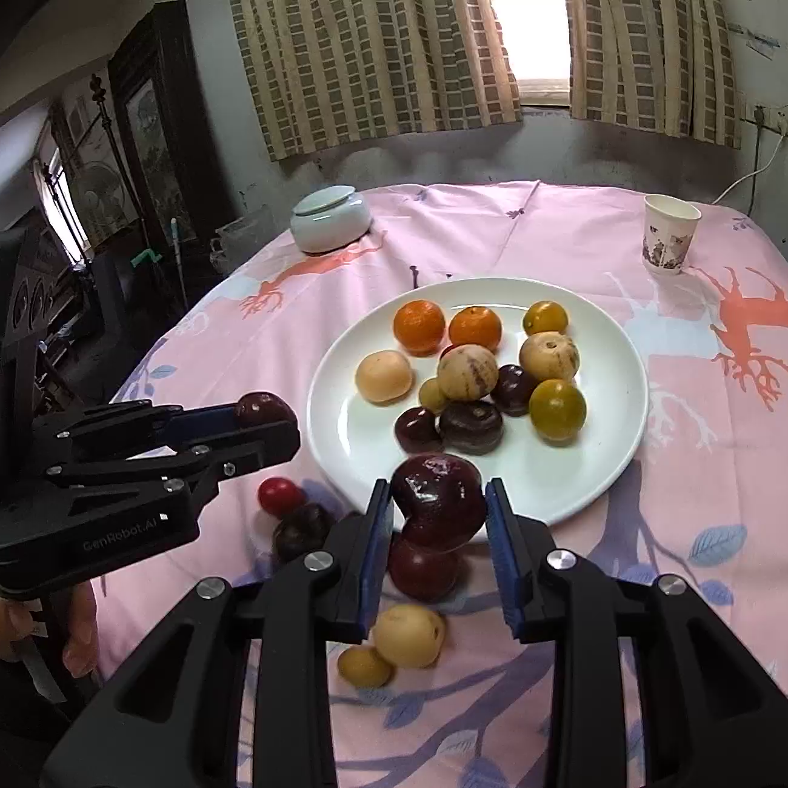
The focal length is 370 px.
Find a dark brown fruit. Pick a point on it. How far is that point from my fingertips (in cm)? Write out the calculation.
Where the fingertips would meet: at (444, 499), depth ≈ 12.9 cm
Dark brown fruit: at (417, 433), depth ≈ 24.6 cm
Ahead = object depth − fingertip depth = 24.6 − 12.9 = 11.7 cm
Right of the fingertips ≈ -1.7 cm
Down from the fingertips ≈ -1.2 cm
Straight-line distance = √(ahead² + right² + down²) = √(11.7² + (-1.7)² + (-1.2)²) = 11.9 cm
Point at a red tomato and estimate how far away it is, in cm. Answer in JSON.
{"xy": [279, 496], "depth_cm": 23.7}
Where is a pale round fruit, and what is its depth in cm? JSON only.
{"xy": [407, 633], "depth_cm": 15.7}
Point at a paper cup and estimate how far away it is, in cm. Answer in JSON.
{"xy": [670, 220], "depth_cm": 31.7}
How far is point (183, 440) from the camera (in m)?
0.144
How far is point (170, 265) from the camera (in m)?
1.402
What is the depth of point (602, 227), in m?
0.462
